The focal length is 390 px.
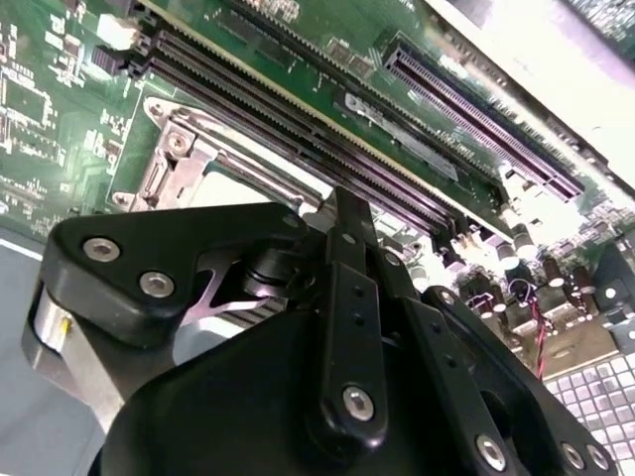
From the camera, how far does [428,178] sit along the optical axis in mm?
125

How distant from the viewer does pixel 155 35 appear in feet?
0.397

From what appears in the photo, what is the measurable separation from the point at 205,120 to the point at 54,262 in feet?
0.303

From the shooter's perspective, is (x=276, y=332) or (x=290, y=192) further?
(x=290, y=192)

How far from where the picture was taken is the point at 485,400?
0.097 m

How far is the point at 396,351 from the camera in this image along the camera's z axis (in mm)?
92

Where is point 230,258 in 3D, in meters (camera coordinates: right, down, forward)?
(-0.022, 0.006, 0.100)

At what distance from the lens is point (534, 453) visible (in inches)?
3.22

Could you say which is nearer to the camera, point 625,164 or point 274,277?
point 625,164

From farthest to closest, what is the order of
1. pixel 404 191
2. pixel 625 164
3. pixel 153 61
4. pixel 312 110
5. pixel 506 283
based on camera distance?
pixel 506 283 > pixel 404 191 > pixel 153 61 > pixel 312 110 > pixel 625 164

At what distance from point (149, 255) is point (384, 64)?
8.8 centimetres

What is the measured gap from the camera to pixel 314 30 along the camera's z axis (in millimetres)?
125

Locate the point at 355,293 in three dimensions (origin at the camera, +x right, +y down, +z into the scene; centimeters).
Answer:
(0.9, 1.4, 9.4)

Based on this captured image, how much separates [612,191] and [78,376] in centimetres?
18.8

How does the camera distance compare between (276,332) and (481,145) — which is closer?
(276,332)

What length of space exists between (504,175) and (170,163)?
0.135m

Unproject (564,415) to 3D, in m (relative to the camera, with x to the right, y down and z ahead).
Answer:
(0.058, 0.042, 0.090)

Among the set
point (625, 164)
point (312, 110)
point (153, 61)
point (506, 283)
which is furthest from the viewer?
point (506, 283)

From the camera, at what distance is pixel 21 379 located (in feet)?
0.586

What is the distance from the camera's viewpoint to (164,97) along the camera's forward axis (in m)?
0.146

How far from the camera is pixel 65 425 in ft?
0.583

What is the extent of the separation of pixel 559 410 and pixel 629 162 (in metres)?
0.058

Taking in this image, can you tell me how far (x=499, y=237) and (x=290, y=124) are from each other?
9.2cm
